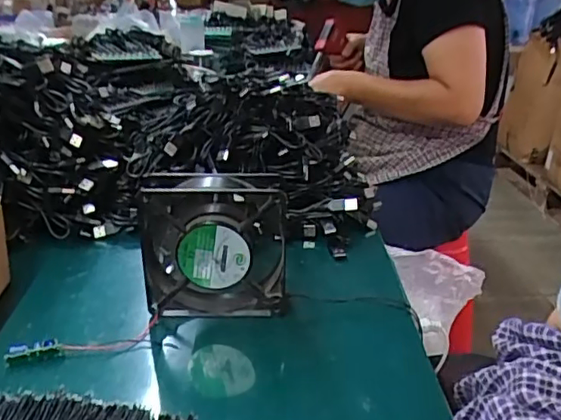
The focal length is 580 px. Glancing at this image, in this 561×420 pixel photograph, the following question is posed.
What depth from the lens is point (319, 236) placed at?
63.8cm

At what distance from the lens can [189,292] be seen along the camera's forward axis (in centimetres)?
51.8

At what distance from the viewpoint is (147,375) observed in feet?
1.455

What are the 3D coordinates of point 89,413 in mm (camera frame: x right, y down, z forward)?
(-126, 134, 385)

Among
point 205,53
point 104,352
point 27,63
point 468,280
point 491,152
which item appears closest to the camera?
point 104,352

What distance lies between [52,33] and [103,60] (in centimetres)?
61.6

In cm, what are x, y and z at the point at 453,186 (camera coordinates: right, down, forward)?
(32.9, -4.5, 111.5)

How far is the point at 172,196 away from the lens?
1.546 ft

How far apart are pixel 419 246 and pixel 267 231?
23.54 inches

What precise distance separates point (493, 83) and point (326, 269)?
2.133 ft

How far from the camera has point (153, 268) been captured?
1.651 ft

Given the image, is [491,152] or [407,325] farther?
[491,152]

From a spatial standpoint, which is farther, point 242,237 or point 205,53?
point 205,53

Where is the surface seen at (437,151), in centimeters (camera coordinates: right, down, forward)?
(30.4, -11.3, 113.2)

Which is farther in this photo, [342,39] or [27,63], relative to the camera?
[342,39]

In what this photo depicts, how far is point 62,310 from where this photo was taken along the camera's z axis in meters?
0.523

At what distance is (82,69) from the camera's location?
2.284 ft

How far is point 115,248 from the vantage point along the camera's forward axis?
621mm

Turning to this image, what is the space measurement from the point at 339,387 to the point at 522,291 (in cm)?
153.3

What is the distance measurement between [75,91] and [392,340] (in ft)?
1.446

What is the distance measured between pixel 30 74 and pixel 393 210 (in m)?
0.664

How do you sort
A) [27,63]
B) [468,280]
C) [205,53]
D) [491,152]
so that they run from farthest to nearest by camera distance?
[205,53] > [491,152] > [468,280] > [27,63]

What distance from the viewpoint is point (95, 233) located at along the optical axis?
2.076ft
